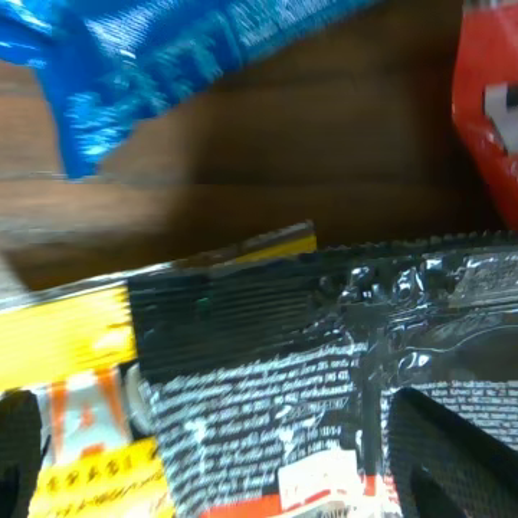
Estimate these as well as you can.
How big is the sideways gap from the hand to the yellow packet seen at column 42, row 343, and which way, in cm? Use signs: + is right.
-4.4

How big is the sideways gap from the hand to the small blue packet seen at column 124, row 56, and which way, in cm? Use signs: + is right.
-1.9

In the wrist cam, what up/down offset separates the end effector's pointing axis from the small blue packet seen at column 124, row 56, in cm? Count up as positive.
6.9

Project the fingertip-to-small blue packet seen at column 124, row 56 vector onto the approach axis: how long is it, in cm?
4.0

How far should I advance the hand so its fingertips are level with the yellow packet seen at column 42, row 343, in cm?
3.1

